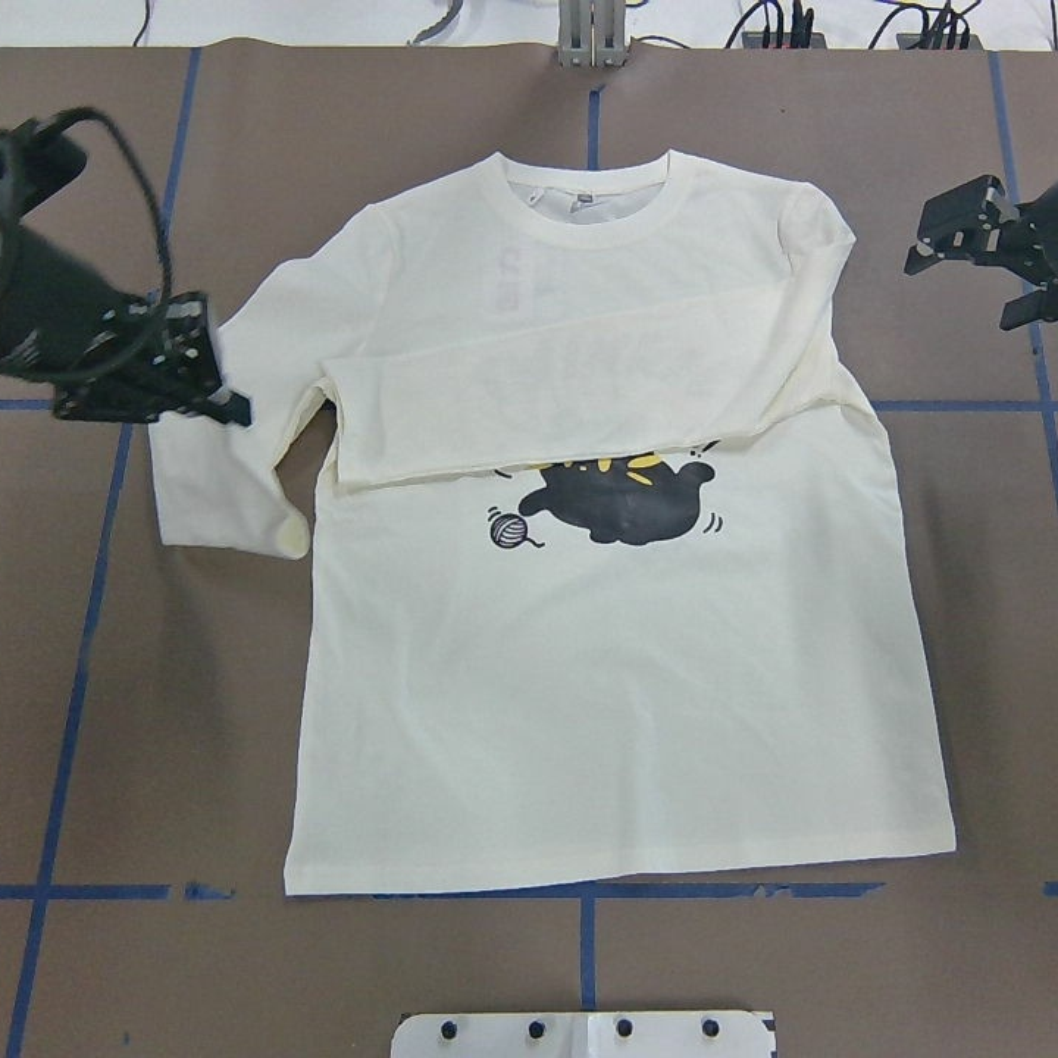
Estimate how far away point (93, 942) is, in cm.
73.9
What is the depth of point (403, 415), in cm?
89.1
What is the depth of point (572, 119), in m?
1.014
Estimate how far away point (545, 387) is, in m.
0.901
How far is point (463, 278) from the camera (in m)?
0.939
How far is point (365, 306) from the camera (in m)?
0.921
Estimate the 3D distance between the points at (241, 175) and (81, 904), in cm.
65.2
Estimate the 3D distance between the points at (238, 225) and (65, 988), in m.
0.654
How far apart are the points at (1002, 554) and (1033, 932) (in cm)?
29.3
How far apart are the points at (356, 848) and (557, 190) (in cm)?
61.1
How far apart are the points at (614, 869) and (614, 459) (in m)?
0.333
